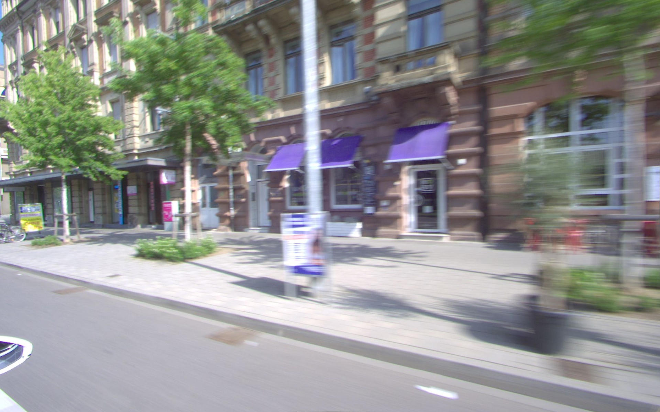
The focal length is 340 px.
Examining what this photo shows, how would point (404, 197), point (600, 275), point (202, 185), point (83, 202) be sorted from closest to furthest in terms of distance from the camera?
1. point (600, 275)
2. point (404, 197)
3. point (202, 185)
4. point (83, 202)

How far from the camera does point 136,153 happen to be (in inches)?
756

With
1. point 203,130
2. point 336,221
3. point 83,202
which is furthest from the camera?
point 83,202

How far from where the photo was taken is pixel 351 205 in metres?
14.7

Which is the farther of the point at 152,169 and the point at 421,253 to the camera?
the point at 152,169

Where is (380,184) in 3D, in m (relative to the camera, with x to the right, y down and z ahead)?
(1.71, -0.91, 11.55)

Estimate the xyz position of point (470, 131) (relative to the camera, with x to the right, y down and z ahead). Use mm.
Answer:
(4102, -2274, 9898)

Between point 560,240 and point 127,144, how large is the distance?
22451 mm

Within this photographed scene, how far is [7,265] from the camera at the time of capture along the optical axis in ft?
31.0

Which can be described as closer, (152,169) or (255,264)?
(255,264)

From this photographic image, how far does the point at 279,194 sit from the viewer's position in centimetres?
1408

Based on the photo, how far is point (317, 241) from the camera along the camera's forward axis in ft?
15.7

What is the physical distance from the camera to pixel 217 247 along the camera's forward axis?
429 inches

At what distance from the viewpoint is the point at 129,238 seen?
45.6 ft

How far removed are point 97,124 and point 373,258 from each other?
12.6 m

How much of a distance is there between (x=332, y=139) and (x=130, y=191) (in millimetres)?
13518

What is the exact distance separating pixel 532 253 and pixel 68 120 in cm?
1800

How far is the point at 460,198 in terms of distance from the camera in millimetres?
10183

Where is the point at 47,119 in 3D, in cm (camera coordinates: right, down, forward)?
(-1048, -330, 1250)

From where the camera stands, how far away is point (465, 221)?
10162mm

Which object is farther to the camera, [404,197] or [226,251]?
[404,197]

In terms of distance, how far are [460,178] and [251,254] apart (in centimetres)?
649

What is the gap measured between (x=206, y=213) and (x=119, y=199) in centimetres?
861
